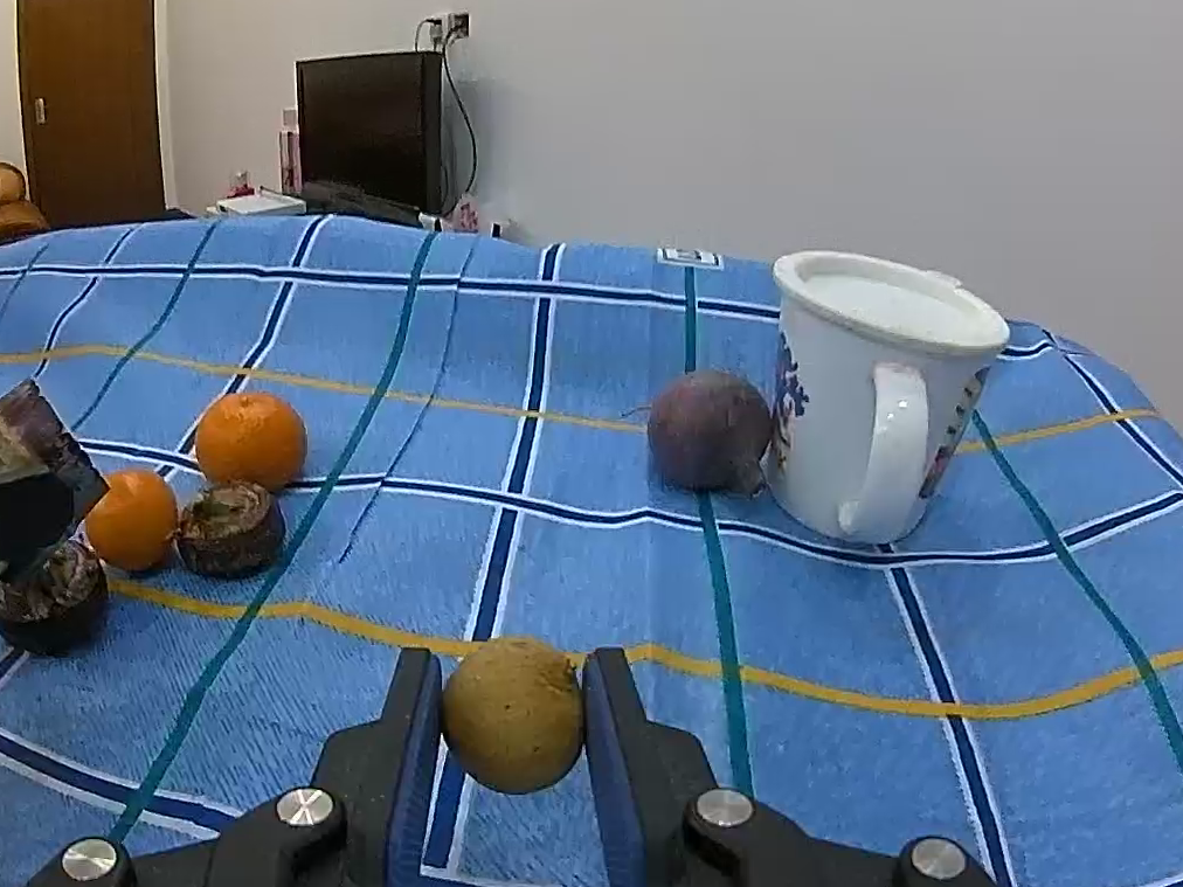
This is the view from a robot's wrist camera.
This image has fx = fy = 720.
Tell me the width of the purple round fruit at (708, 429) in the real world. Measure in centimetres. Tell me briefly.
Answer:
The purple round fruit at (708, 429) measures 5.2cm across.
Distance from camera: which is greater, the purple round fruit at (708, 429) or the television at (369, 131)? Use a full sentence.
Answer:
Of the purple round fruit at (708, 429) and the television at (369, 131), the more distant from the viewpoint is the television.
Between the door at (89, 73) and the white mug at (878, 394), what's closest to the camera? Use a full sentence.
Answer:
For the door at (89, 73) versus the white mug at (878, 394), closer to the camera is the white mug.
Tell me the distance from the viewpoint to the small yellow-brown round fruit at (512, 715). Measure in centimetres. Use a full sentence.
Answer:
From where the picture was taken, the small yellow-brown round fruit at (512, 715) is about 10.7cm away.
